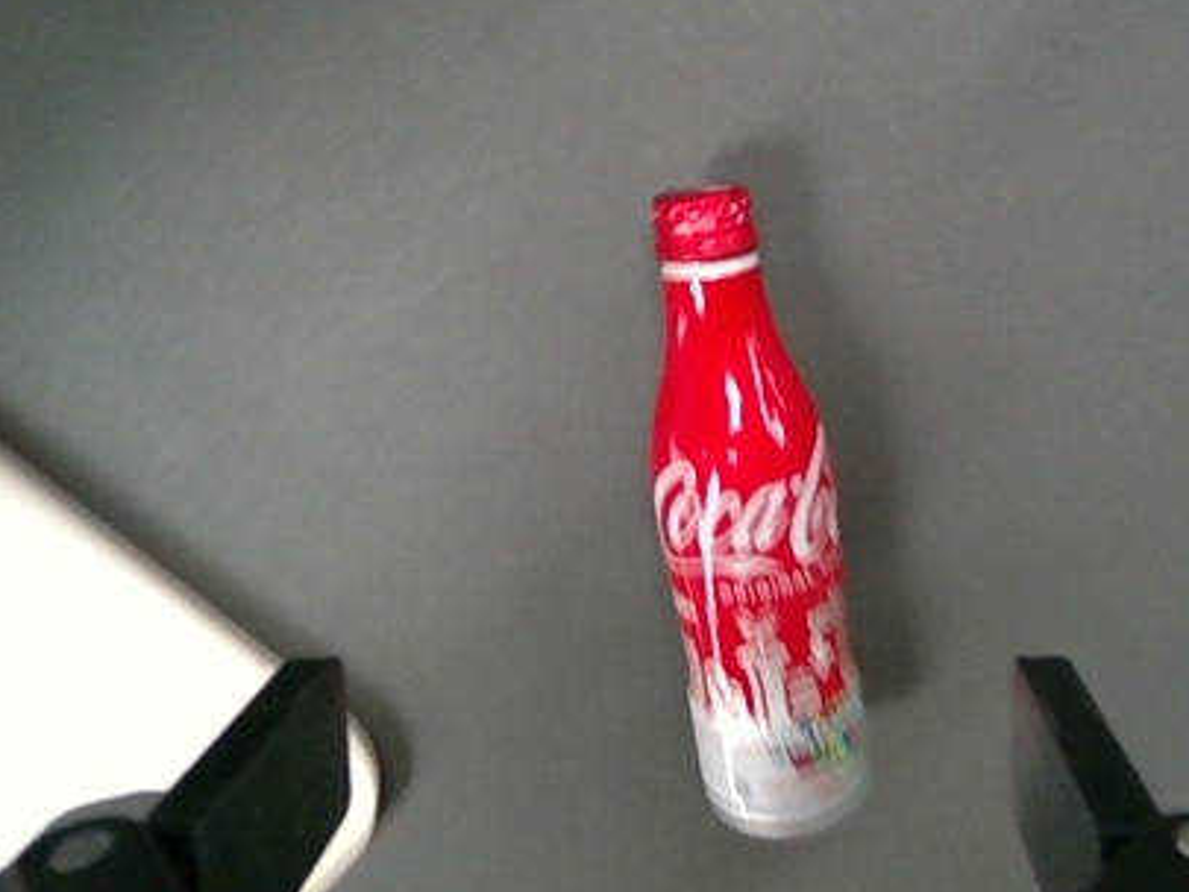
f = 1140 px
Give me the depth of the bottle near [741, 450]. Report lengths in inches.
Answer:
Somewhere near 11.5 in.
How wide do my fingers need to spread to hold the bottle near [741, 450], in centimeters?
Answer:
Roughly 4.8 cm.
